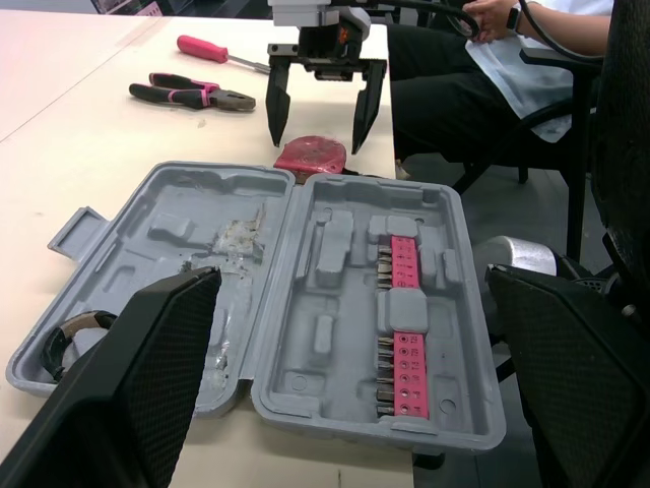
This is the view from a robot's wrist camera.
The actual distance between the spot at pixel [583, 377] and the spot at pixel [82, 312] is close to 24.8 centimetres.
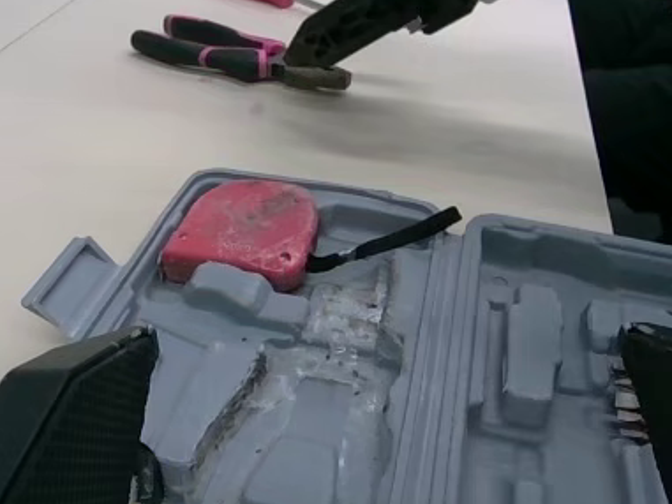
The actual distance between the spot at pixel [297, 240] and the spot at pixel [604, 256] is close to 13.3 centimetres.
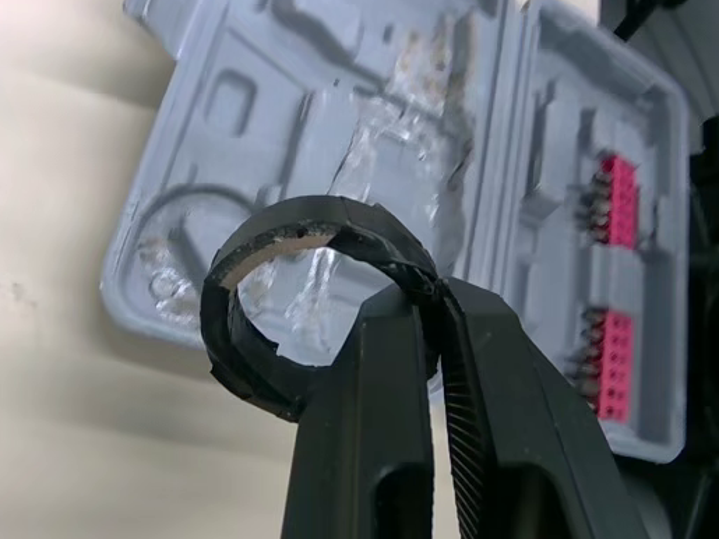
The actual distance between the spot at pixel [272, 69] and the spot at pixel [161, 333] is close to 9.8 centimetres.
